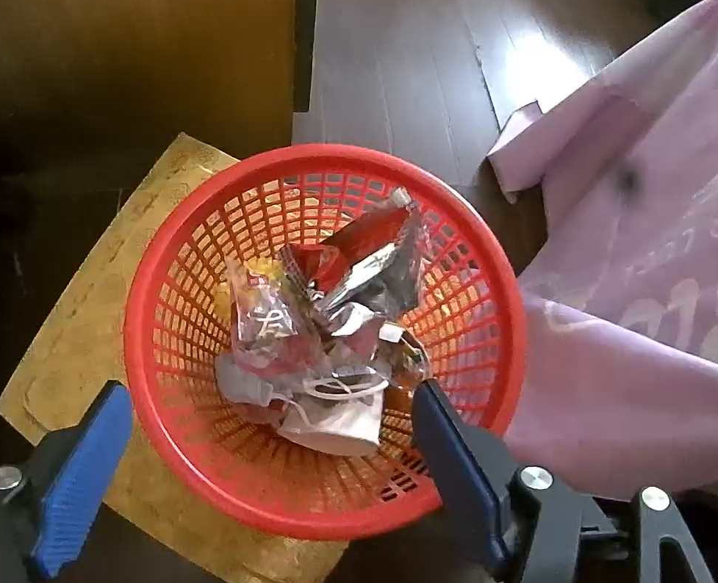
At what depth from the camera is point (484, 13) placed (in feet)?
2.676

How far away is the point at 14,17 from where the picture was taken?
0.288 metres

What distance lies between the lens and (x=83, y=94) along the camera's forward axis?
0.430 m

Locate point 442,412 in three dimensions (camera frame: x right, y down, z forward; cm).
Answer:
(1.9, 2.7, 9.9)

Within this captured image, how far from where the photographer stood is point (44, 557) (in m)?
0.048

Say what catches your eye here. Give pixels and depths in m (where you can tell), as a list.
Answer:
- yellow mat [96,299]: 0.381 m
- pink cloth [713,240]
- red plastic basket [192,431]

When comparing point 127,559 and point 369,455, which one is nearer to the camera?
point 369,455

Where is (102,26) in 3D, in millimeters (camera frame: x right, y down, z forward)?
(-245, -268, 340)

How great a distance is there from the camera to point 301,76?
1.568 feet

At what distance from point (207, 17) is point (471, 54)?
1.893 feet

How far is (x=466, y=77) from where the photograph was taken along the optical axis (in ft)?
2.452

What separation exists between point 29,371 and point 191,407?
234mm

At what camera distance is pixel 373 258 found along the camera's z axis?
25.1 cm

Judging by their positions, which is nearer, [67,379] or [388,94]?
[67,379]

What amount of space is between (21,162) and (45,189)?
0.210 ft

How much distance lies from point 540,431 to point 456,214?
141mm

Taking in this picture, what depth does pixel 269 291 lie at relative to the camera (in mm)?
277

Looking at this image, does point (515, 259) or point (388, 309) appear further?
point (515, 259)
